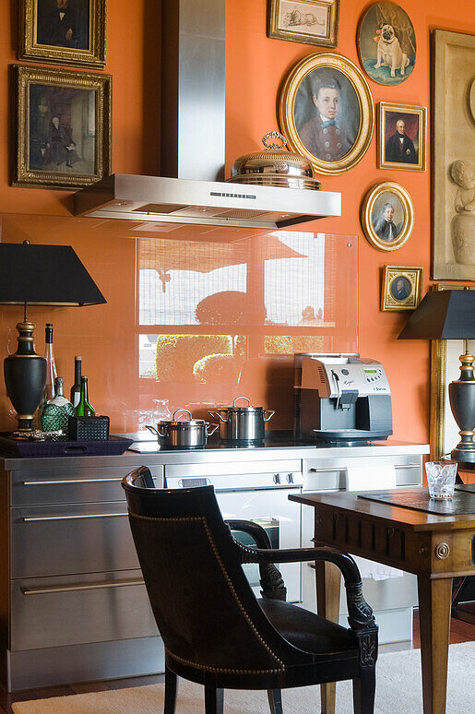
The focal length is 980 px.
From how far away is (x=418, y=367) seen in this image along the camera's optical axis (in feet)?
17.3

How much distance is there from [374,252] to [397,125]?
692 millimetres

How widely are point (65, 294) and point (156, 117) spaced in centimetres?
117

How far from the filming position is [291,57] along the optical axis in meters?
4.95

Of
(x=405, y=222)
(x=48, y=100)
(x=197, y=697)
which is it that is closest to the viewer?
(x=197, y=697)

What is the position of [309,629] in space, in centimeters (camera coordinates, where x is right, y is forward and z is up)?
(21, 283, -79)

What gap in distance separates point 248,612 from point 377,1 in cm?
367

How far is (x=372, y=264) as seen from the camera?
5145 mm

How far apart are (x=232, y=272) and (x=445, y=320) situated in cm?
108

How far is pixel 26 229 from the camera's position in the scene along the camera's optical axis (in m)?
4.33

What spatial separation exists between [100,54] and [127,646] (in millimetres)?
2615

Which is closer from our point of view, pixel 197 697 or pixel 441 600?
pixel 441 600

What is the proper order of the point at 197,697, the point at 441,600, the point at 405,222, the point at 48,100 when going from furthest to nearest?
the point at 405,222, the point at 48,100, the point at 197,697, the point at 441,600

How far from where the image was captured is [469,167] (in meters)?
5.40

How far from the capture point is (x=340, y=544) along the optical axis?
3148mm

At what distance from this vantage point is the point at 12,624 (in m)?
3.76

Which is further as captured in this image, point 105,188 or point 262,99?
point 262,99

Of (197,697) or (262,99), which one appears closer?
(197,697)

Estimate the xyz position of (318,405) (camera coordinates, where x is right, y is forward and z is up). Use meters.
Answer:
(0.38, 4.55, -0.23)

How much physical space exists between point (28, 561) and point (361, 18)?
10.6 feet

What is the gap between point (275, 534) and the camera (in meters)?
4.25

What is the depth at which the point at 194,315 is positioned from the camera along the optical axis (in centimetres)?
469

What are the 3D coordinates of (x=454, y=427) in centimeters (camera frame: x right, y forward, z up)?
(119, 534, -39)
